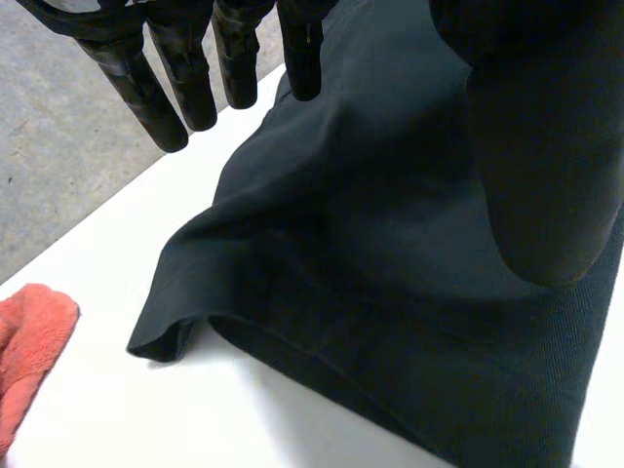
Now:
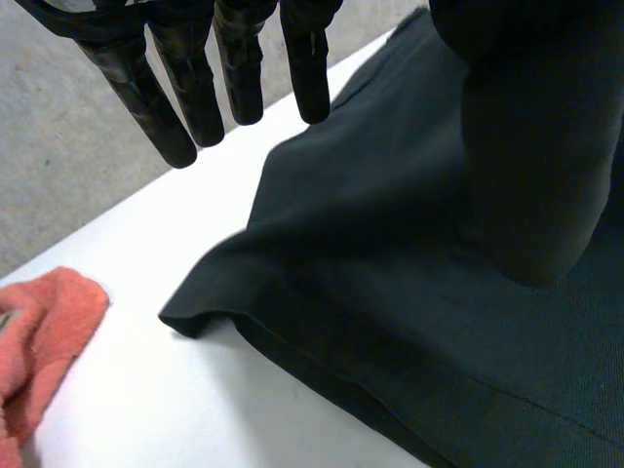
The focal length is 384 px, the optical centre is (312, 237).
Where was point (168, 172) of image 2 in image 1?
[139, 175]
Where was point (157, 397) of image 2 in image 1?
[129, 402]
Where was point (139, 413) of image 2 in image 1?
[111, 420]
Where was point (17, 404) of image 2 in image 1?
out of view
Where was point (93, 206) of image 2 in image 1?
[64, 219]
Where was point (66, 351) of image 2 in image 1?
[35, 367]
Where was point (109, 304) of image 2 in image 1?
[79, 315]
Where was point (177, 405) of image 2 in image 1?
[149, 407]
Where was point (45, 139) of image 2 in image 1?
[4, 155]
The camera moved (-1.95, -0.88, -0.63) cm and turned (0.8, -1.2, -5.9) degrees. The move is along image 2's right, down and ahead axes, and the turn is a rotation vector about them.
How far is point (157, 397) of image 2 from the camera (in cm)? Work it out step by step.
In image 1: (129, 402)
Lens distortion: small
Without the rotation = (129, 402) rotated by (-0.8, 1.2, 5.9) degrees = (122, 387)
Disparity in x = 122 − 157 = -35 px
Pixels from centre = 122 − 312 = -190 px
Depth = (focal length × move right − pixels from centre × move ahead) / disparity = (384 × (-1.95) − (-190) × (-0.63)) / (-35) = (-748.8 − 119.7) / (-35) = -868.5 / (-35) = 24.8 cm
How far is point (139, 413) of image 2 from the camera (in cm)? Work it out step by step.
In image 1: (111, 420)
Lens distortion: small
Without the rotation = (111, 420) rotated by (-0.8, 1.2, 5.9) degrees = (102, 403)
Disparity in x = 102 − 139 = -37 px
Pixels from centre = 102 − 312 = -210 px
Depth = (focal length × move right − pixels from centre × move ahead) / disparity = (384 × (-1.95) − (-210) × (-0.63)) / (-37) = (-748.8 − 132.3) / (-37) = -881.1 / (-37) = 23.8 cm
